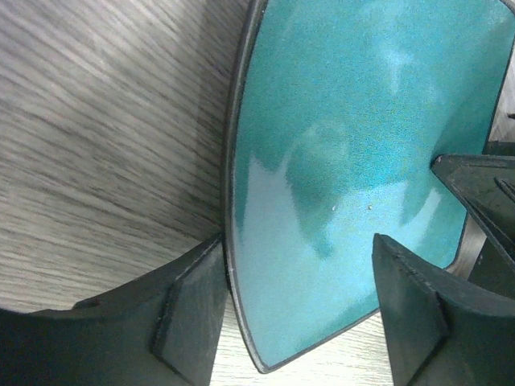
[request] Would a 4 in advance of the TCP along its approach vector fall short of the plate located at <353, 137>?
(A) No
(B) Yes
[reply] A
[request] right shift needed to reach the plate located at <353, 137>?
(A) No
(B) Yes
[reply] B
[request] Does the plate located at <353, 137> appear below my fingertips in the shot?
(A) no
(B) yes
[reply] A
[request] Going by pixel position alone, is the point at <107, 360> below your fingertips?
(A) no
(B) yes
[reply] B
